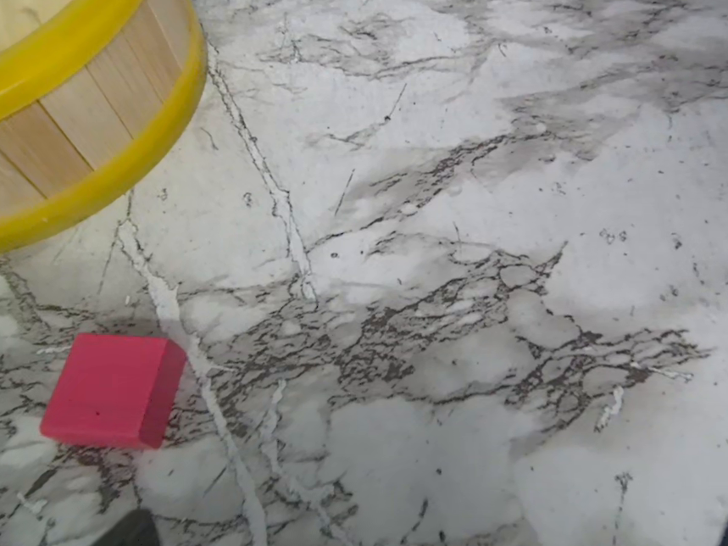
### Does the pink-red cube near (119, 376) surpass 0.07 meters in width? (yes/no)
no

